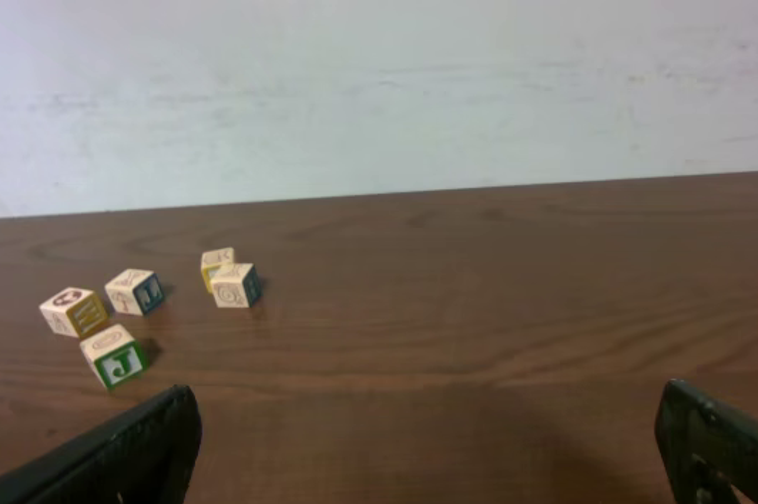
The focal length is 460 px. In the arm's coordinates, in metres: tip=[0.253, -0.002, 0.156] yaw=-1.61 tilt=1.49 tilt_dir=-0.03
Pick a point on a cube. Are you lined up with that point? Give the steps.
Cube: at (73, 311)
Spot straight below the gripper: below the picture
Gap right in the picture ≈ -0.299 m
Gap up in the picture ≈ 0.237 m
Picture right, in the arm's axes = (cos(yaw), sin(yaw)) = (cos(-1.61), sin(-1.61)) = (-0.039, -0.999)
Picture up, in the arm's axes = (-sin(yaw), cos(yaw)) = (0.999, -0.039)
Move = gap right × picture right + gap up × picture up = -0.299 × (-0.039, -0.999) + 0.237 × (0.999, -0.039) = (0.248, 0.289) m
Goal = tip + move = (0.253, -0.002) + (0.248, 0.289) = (0.501, 0.287) m
Length of the move = √(0.248² + 0.289²) = 0.381 m
Lined up (within 0.02 m)? 0.381 ≥ 0.02, so no
